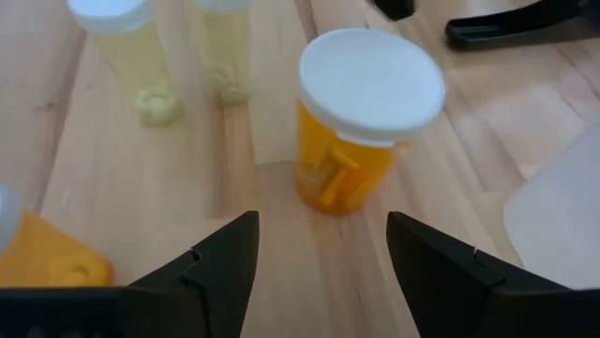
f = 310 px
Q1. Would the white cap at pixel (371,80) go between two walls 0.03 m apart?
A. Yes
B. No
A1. B. No

